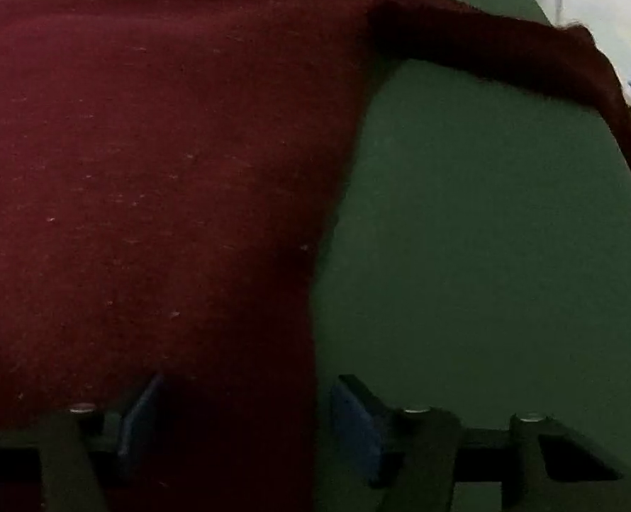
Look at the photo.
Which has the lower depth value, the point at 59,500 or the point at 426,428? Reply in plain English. In the comparison between the point at 59,500 and the point at 426,428, the closer to the camera is the point at 59,500.
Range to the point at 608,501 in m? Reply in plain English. Along the camera's viewing axis, the point at 608,501 is 0.058 m out.
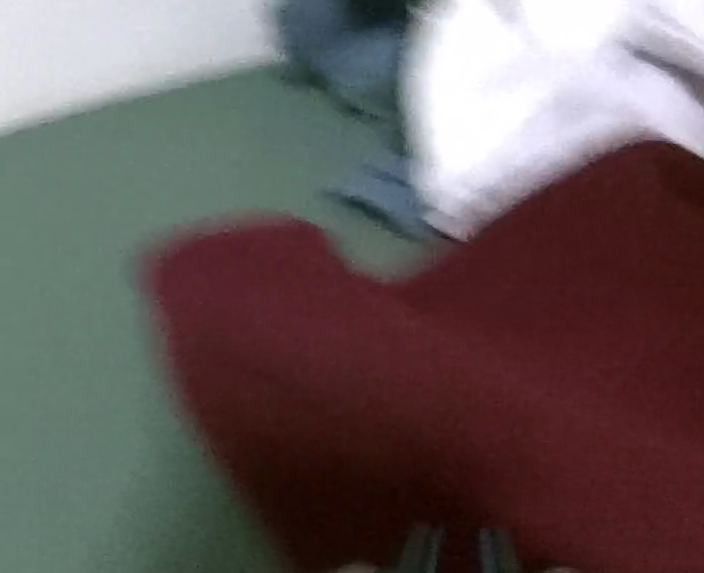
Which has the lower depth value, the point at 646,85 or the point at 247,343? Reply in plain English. In the comparison between the point at 646,85 and the point at 247,343, the closer to the camera is the point at 247,343.
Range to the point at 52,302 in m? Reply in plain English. Along the camera's viewing axis, the point at 52,302 is 0.325 m out.
